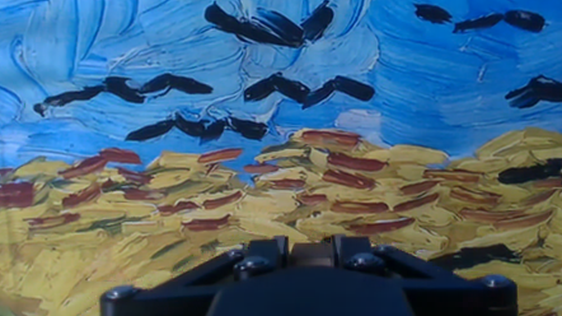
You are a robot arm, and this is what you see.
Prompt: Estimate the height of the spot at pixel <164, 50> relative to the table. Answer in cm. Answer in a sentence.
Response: Its height is 0.0 cm.

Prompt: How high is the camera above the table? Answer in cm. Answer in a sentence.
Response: The camera is at 32.3 cm.

